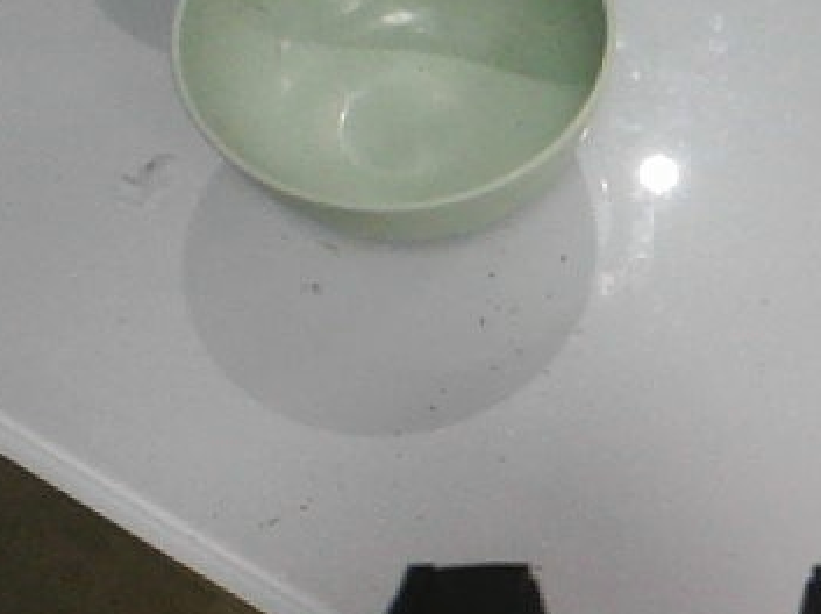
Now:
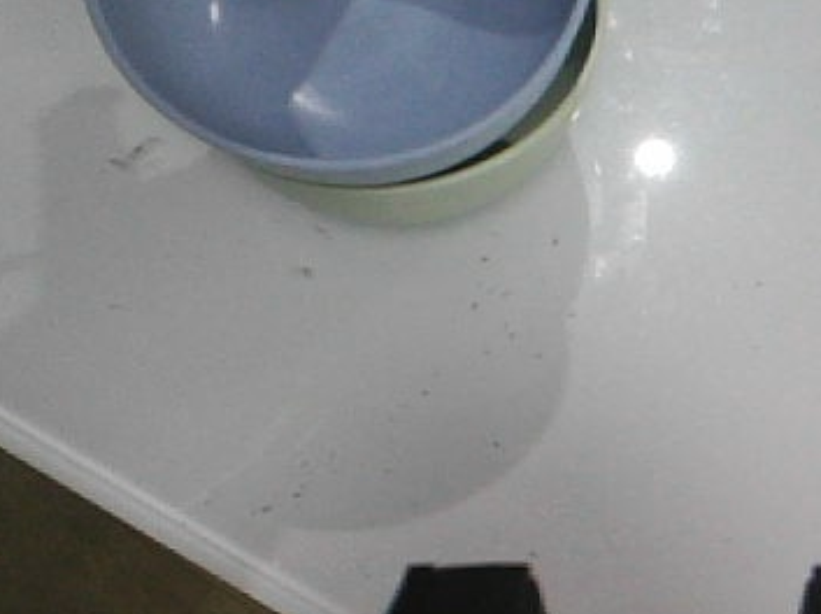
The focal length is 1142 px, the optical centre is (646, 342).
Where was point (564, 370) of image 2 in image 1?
[569, 386]
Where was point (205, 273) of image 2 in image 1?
[215, 287]
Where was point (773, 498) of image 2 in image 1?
[776, 515]
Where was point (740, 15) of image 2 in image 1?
[747, 34]
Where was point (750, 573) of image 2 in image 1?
[753, 589]
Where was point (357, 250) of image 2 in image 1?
[365, 264]
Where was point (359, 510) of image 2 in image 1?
[365, 523]
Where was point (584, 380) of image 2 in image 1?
[590, 395]
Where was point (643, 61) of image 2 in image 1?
[650, 80]
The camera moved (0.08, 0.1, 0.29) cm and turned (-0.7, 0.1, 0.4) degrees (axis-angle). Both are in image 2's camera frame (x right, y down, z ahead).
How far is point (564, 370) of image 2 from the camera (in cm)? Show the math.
Match in image 1: (569, 386)
Lens distortion: small
Without the rotation = (569, 386) rotated by (0.7, -0.1, -0.4) degrees = (567, 373)
Disparity in x = 567 - 564 = 3 px, too small to triangulate
Depth ≈ 36.7 cm
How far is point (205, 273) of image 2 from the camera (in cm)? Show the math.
Match in image 1: (215, 287)
Lens distortion: small
Without the rotation = (215, 287) rotated by (0.7, -0.1, -0.4) degrees = (212, 276)
Disparity in x = 212 - 205 = 7 px, too small to triangulate
Depth ≈ 37.3 cm
